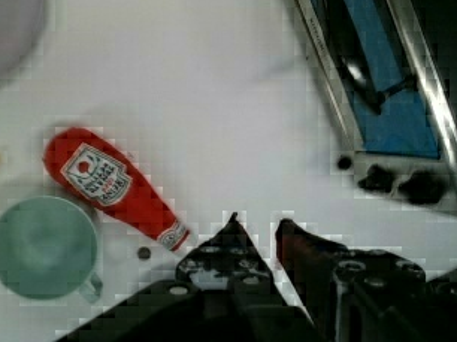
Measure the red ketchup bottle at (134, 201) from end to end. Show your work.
Real size ≈ 16.6 cm
Opposite edges: (51, 139), (186, 240)
Size in the image = √((186 - 51)² + (240 - 139)²) = 169 px
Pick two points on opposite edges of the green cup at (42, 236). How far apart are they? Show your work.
Real size ≈ 9.9 cm
Opposite edges: (42, 196), (42, 299)
Size in the image = 299 - 196 = 103 px
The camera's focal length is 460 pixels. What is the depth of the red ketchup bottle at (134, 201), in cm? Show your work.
Depth = focal length × real size / size in the image = 460 × 16.6 / 169 = 45.2 cm
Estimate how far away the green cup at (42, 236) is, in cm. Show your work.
Depth = focal length × real size / size in the image = 460 × 9.9 / 103 = 44.2 cm
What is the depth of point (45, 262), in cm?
46.0
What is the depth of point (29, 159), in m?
0.461
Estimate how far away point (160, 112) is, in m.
0.467
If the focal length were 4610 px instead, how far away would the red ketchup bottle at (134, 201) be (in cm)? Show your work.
Depth = focal length × real size / size in the image = 4610 × 16.6 / 169 = 452.8 cm
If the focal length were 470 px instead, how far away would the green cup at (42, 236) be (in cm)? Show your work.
Depth = focal length × real size / size in the image = 470 × 9.9 / 103 = 45.2 cm
